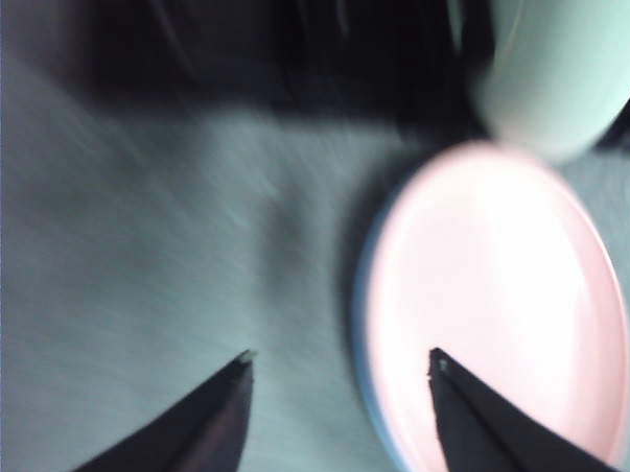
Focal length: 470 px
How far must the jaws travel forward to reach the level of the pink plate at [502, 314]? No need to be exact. ~15 cm
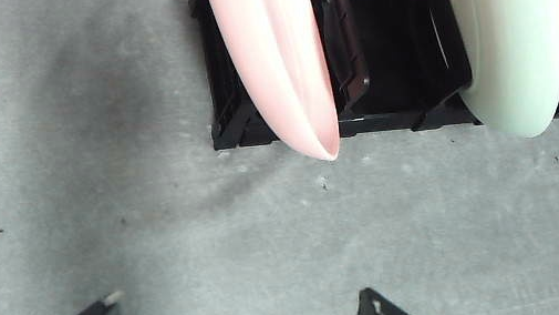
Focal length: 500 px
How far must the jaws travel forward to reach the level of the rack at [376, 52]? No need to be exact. ~31 cm
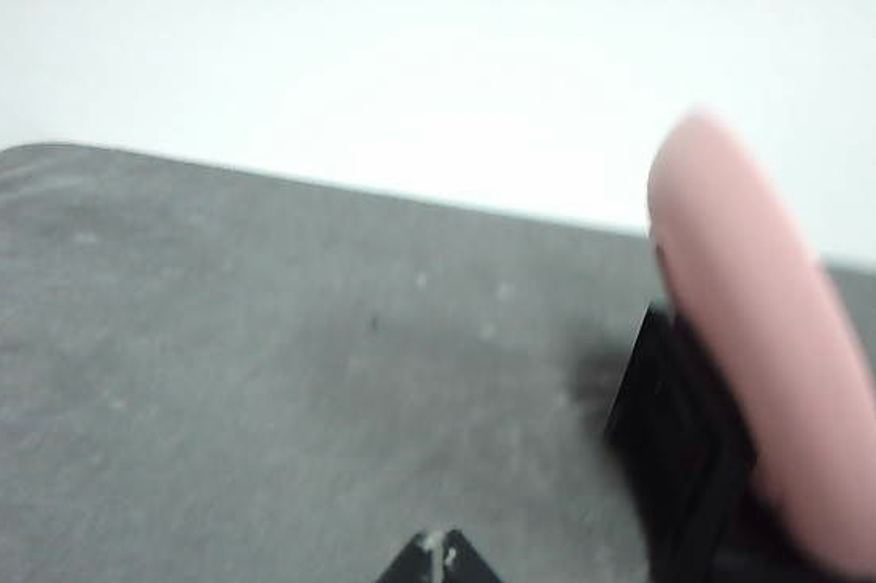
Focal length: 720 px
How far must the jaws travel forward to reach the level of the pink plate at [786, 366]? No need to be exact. ~10 cm
